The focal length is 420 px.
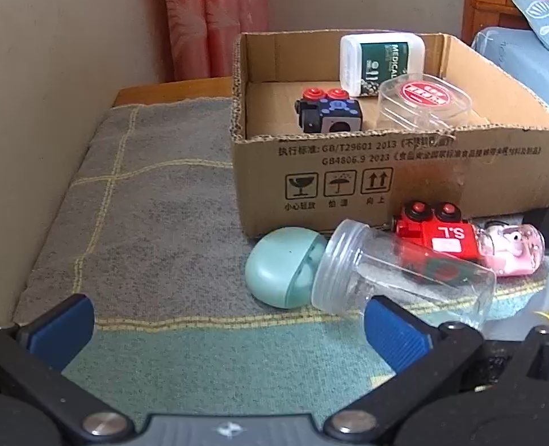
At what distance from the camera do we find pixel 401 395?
69 millimetres

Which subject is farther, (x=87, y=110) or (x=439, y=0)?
(x=439, y=0)

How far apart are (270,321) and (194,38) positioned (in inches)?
23.82

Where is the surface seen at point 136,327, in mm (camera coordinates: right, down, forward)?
(-80, 63, 236)

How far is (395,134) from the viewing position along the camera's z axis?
24.3 centimetres

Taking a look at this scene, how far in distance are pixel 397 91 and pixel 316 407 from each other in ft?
0.85

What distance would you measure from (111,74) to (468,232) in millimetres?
431

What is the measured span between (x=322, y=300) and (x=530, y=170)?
0.614ft

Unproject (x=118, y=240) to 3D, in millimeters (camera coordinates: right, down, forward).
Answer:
(-111, 13, 288)

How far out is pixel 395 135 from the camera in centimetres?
24.3

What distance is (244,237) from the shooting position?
0.964 ft

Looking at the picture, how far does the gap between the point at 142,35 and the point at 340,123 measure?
436mm

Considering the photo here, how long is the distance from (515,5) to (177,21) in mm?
1135

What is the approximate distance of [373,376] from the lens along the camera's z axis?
0.21 meters

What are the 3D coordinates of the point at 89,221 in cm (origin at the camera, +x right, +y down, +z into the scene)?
(-14.2, 0.0, 30.7)

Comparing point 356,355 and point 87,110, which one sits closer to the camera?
point 356,355

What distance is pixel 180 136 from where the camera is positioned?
15.41 inches

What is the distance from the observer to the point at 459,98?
0.33m

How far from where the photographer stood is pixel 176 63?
736mm

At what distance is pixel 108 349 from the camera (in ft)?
0.73

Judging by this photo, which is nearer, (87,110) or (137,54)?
(87,110)

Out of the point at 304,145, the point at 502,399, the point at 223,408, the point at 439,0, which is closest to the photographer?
the point at 502,399

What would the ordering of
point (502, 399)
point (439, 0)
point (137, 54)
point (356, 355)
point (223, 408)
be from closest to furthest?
point (502, 399), point (223, 408), point (356, 355), point (137, 54), point (439, 0)
